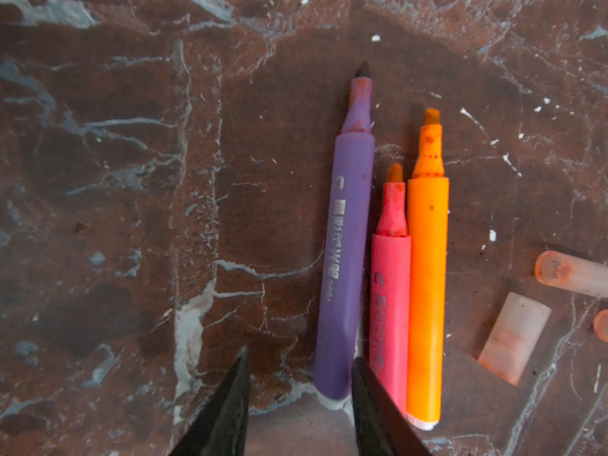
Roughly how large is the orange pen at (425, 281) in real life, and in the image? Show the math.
Actual span: about 12.3 cm
Edge pixels: (423, 429), (429, 108)
Span in the image = sqrt((429 - 423)^2 + (429 - 108)^2) = 321 px
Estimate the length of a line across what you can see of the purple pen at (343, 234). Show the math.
Actual span: about 1.5 cm
Edge pixels: (326, 233), (365, 237)
Span in the image = sqrt((365 - 326)^2 + (237 - 233)^2) = 39 px
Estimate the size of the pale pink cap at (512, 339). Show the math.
Actual span: about 3.5 cm
Edge pixels: (496, 374), (531, 299)
Span in the image = sqrt((531 - 496)^2 + (374 - 299)^2) = 83 px
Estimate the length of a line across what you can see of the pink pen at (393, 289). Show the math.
Actual span: about 1.5 cm
Edge pixels: (371, 288), (409, 290)
Span in the image = sqrt((409 - 371)^2 + (290 - 288)^2) = 38 px
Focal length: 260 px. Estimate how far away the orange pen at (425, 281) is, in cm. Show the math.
Depth = focal length * actual span / span in the image = 260 * 12.3 / 321 = 10.0 cm
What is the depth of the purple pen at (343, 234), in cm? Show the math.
Depth = focal length * actual span / span in the image = 260 * 1.5 / 39 = 10.0 cm
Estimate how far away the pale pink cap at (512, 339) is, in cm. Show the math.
Depth = focal length * actual span / span in the image = 260 * 3.5 / 83 = 11.0 cm
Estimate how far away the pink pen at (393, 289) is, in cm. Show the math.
Depth = focal length * actual span / span in the image = 260 * 1.5 / 38 = 10.3 cm
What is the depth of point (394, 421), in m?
0.06
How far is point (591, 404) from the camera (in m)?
0.14
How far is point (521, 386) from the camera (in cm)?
13.1
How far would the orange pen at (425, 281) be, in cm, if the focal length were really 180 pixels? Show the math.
Depth = focal length * actual span / span in the image = 180 * 12.3 / 321 = 6.9 cm
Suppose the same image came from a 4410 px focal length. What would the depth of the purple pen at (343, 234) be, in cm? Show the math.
Depth = focal length * actual span / span in the image = 4410 * 1.5 / 39 = 169.6 cm
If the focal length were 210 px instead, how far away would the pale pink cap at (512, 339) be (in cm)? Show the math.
Depth = focal length * actual span / span in the image = 210 * 3.5 / 83 = 8.9 cm
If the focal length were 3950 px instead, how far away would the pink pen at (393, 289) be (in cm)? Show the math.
Depth = focal length * actual span / span in the image = 3950 * 1.5 / 38 = 155.9 cm
